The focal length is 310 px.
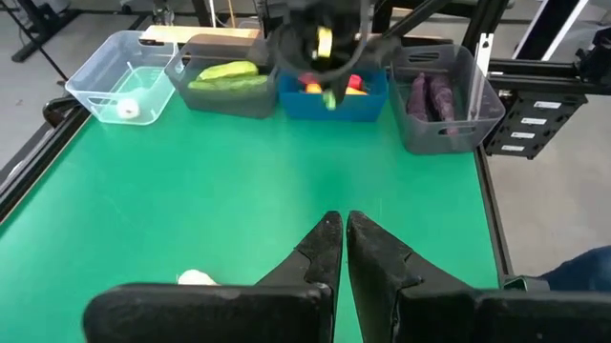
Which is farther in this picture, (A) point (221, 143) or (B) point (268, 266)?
(A) point (221, 143)

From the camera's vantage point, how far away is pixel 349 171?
1.644 ft

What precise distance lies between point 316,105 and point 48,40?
9.385ft

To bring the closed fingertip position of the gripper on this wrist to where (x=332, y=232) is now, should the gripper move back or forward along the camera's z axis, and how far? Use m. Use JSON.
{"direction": "back", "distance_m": 0.021}

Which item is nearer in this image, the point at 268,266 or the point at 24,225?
the point at 268,266

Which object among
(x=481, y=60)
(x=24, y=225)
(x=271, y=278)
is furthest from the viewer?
(x=481, y=60)

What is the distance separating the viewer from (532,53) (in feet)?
5.168

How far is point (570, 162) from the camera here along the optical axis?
1486 millimetres

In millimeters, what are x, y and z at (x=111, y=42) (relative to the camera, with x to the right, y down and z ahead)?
(-399, -268, 621)

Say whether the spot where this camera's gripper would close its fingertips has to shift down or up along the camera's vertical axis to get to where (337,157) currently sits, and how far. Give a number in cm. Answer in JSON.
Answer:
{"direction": "up", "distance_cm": 4.7}

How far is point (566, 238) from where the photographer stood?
4.105ft

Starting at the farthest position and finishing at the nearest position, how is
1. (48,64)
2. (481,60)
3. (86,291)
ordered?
(48,64), (481,60), (86,291)

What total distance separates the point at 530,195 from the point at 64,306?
5.389ft

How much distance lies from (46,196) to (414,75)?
0.670 metres

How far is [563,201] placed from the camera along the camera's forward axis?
53.40 inches

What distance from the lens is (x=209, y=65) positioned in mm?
625

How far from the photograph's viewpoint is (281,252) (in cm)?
42.2

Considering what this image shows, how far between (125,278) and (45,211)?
0.193 m

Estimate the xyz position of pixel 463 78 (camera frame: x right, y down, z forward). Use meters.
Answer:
(0.280, -0.174, 0.555)

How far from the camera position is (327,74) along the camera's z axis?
14.07 inches

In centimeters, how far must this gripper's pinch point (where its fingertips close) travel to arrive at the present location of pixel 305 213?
34.9

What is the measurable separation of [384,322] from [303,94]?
0.488 meters

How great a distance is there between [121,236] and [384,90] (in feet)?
1.520

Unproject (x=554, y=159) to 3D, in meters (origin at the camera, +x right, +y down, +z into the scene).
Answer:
(1.202, -0.074, 1.498)

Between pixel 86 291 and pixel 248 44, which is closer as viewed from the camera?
pixel 86 291

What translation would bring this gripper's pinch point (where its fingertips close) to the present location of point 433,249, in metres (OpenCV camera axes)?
(0.160, 0.082, 0.308)

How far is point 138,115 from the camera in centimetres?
56.9
